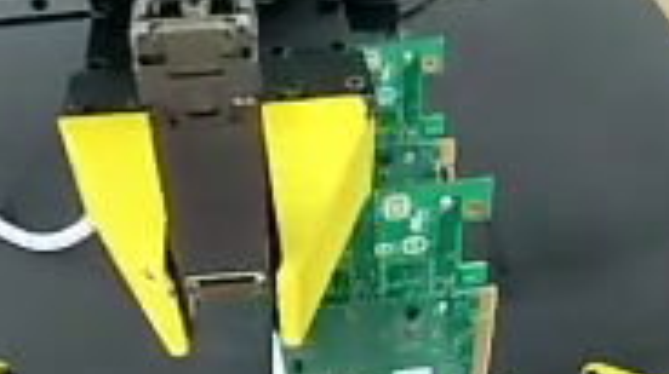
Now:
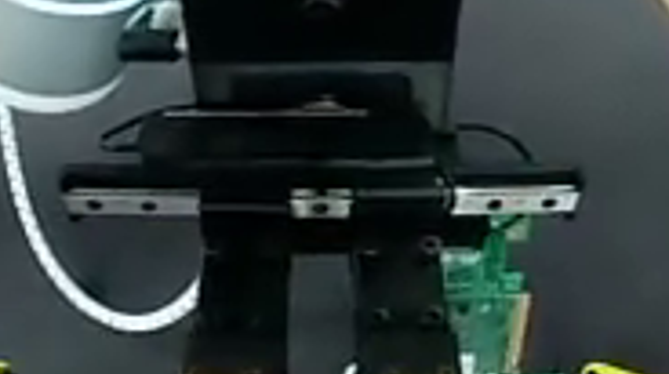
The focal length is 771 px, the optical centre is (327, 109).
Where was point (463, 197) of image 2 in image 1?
out of view
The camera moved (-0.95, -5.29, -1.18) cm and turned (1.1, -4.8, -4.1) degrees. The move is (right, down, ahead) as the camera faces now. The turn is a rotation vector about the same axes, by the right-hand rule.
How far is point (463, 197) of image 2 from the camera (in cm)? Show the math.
Same point in image 1: out of view, so can't triangulate
Depth ~ 19.2 cm
